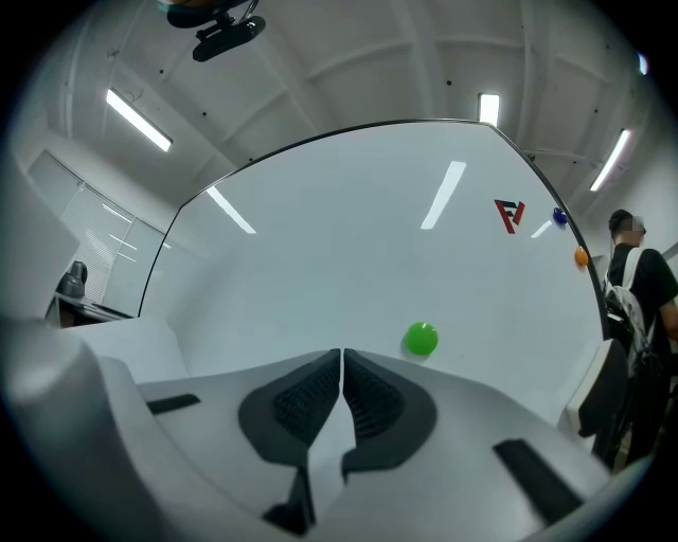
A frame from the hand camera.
**Question:** For this image, is the camera closer to the point at (287, 181) or not, when compared with the point at (349, 218)?
[1] No [2] Yes
**Answer:** 1

**Question:** Find the distance between the point at (376, 155) and the camera.
[1] 10.4 inches [2] 18.0 inches [3] 5.9 inches
**Answer:** 1

**Question:** Please verify whether the lens is less than 6.7 inches from the point at (429, 155).
[1] No [2] Yes
**Answer:** 1

**Question:** Can you tell how far the point at (332, 309) is from the camera?
[1] 6.7 inches [2] 3.3 inches
**Answer:** 1

**Question:** Measure the point at (349, 218) to the point at (376, 155), straight line.
[1] 3.2 inches [2] 6.5 inches [3] 13.6 inches [4] 1.5 inches
**Answer:** 2

**Question:** How distant is the point at (465, 188) from the point at (429, 155)?
[1] 2.0 inches [2] 4.1 inches
**Answer:** 2

**Question:** Can you measure the point at (287, 181) to the point at (345, 323)?
[1] 1.7 inches [2] 3.3 inches [3] 11.9 inches [4] 6.3 inches
**Answer:** 3

